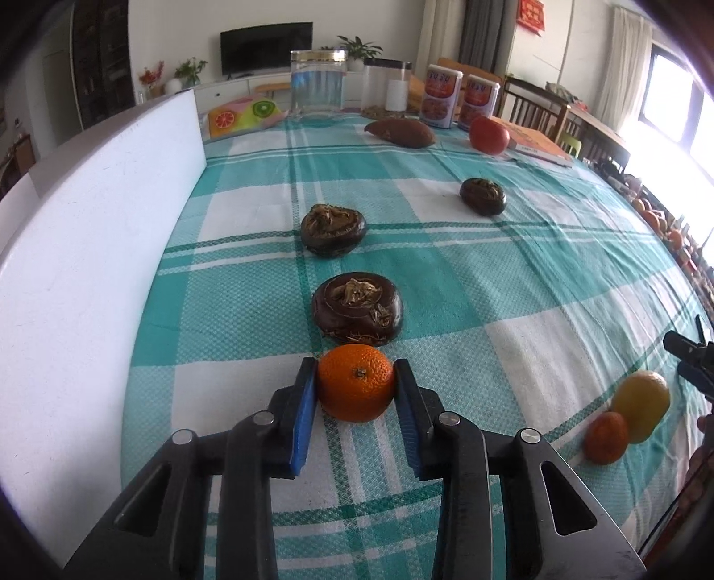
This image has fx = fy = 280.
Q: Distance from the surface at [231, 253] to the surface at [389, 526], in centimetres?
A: approximately 18.3 cm
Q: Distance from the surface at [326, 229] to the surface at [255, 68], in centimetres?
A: approximately 278.1 cm
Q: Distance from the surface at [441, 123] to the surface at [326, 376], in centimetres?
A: approximately 47.8 cm
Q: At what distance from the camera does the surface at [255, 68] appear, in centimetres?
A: approximately 179.0 cm
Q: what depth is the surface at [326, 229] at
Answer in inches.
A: approximately 6.4 in
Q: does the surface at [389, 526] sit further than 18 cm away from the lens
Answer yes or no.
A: no
